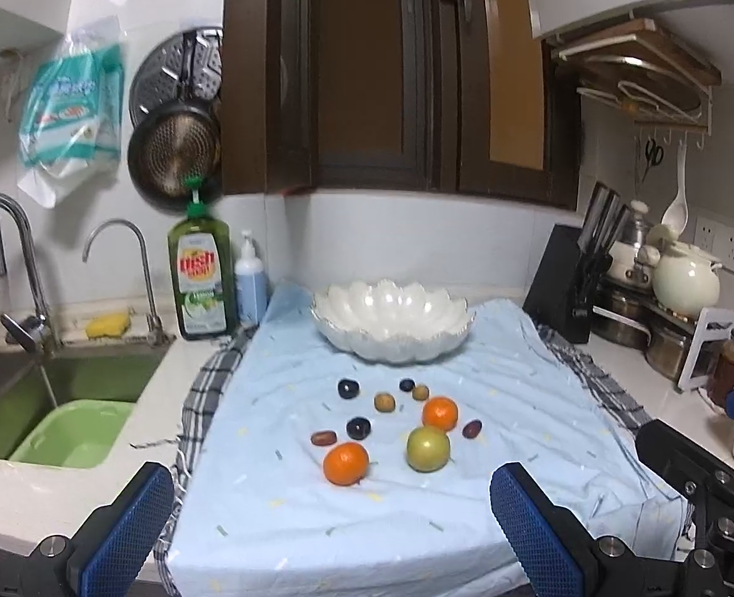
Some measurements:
> Can you tell me whether the white scalloped bowl at (391, 318) or the green apple at (427, 449) is closer to the camera? Reply in plain English.
That would be the green apple.
> What's the distance from my viewpoint to the light blue cloth at (399, 525)? A rough figure will do. Reply in plain English.
Roughly 298 mm.
> Could you tell me how far apart the sink at (24, 393) and the white scalloped bowl at (391, 318) really are? A rough figure will do. Reply in plain English.
About 788 mm apart.
> Let me know how far beyond the point at (454, 520) the green basin at (71, 434) sits along the viewing direction. A rough figure will do. Reply in plain English.
About 293 mm further away.
> More than 1300 mm between the camera and the knife block at (568, 286)? Answer yes or no.
no
> Checking: how far is the light blue cloth at (399, 525) from the green basin at (71, 434)? A rough figure will do. Reply in plain English.
Estimated: 723 mm.
